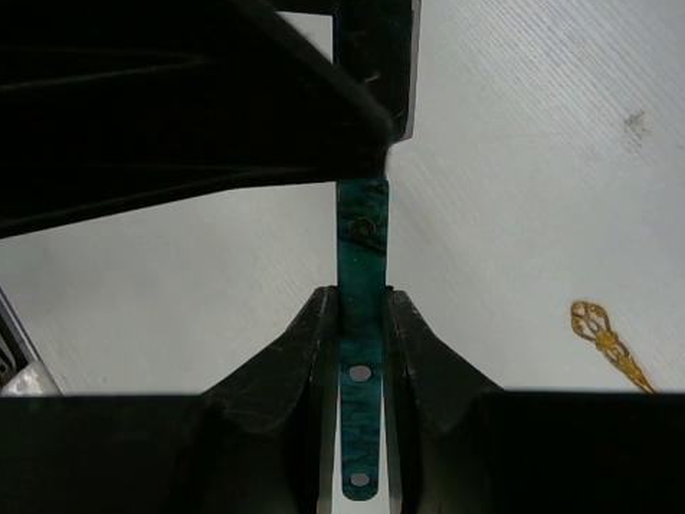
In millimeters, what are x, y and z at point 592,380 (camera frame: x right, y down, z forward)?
(146, 72, 330)

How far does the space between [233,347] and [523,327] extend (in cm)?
19.6

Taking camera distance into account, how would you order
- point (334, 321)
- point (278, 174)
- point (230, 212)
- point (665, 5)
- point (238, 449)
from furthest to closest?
point (230, 212), point (665, 5), point (334, 321), point (278, 174), point (238, 449)

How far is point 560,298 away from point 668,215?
7.6 cm

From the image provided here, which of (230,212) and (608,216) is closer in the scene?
(608,216)

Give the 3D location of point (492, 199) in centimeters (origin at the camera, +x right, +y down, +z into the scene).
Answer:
(9.2, -3.5, 34.1)

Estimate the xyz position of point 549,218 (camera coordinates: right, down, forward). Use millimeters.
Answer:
(123, -23, 332)

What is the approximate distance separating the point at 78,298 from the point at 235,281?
0.448 feet

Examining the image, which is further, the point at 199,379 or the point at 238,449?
the point at 199,379

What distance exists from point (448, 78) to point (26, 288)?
36.4 centimetres

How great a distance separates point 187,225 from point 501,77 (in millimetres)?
236

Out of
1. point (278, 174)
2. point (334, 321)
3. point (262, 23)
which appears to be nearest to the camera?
point (262, 23)

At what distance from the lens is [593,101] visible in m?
0.320

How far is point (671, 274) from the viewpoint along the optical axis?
313mm

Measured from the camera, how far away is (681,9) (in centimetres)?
30.2

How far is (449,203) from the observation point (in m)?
0.350

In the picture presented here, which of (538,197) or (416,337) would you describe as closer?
(416,337)

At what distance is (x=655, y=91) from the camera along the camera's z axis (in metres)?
0.309

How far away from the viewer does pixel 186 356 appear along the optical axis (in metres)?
0.415

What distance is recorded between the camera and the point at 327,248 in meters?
0.377

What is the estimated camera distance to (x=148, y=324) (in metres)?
0.424

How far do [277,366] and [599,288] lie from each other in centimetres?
28.2

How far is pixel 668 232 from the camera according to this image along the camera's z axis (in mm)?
312
